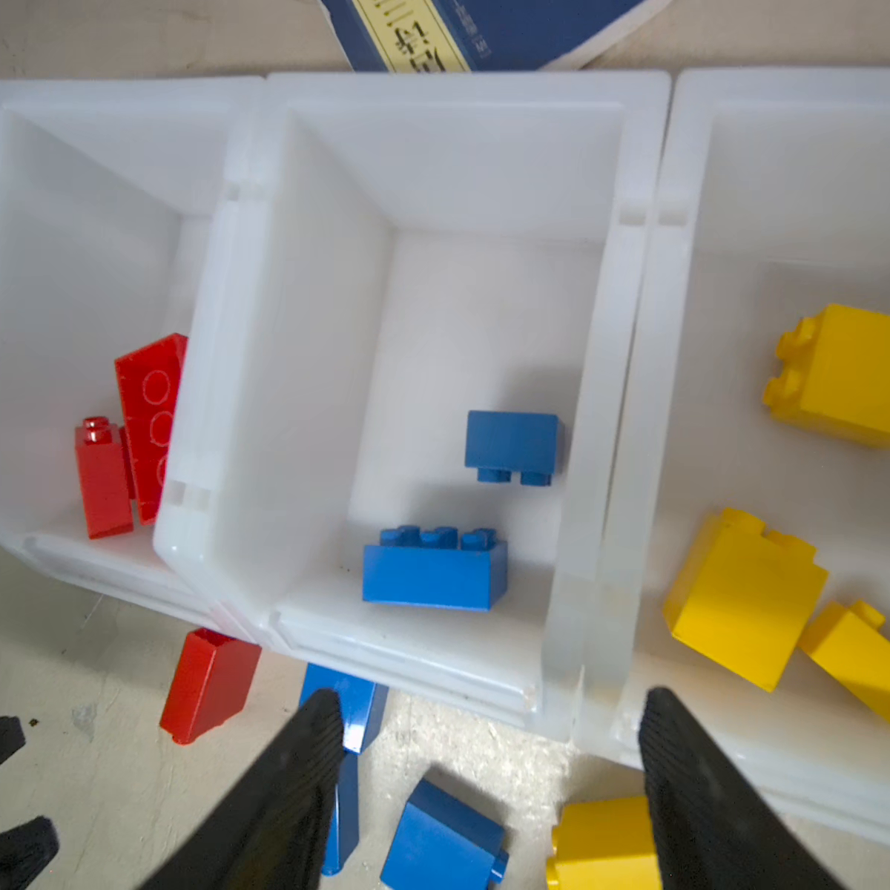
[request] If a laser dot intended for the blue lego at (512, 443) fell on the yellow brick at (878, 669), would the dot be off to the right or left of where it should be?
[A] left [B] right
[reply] B
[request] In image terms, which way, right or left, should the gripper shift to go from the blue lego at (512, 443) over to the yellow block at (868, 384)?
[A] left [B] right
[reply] B
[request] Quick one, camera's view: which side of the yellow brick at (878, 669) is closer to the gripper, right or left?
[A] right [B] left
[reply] B
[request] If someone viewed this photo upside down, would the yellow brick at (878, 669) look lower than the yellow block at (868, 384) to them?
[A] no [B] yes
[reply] A
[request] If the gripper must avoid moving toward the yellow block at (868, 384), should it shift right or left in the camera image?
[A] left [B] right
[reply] A
